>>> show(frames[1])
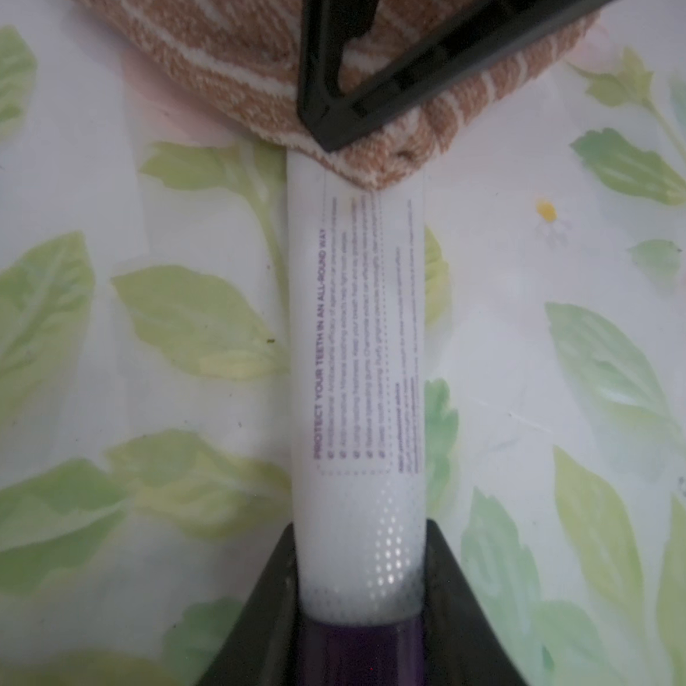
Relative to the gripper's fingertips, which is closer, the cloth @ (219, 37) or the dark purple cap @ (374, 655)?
dark purple cap
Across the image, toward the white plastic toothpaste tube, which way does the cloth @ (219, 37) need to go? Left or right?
right
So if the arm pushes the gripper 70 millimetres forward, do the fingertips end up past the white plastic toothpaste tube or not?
Yes.
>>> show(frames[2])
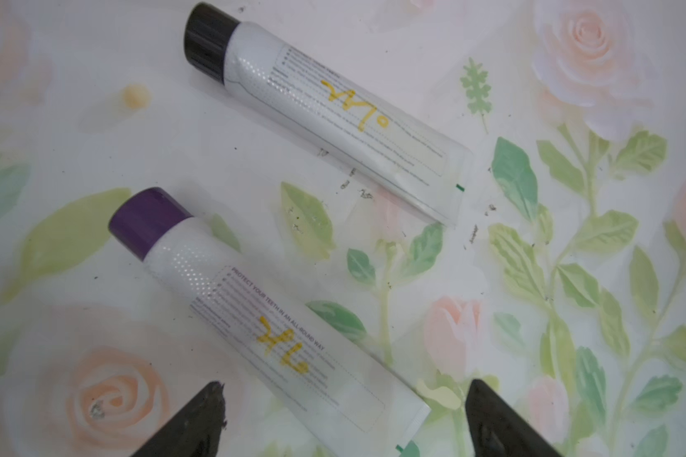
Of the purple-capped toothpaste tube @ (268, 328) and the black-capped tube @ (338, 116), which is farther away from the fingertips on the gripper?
black-capped tube
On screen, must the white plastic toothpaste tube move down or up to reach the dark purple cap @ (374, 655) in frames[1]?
down
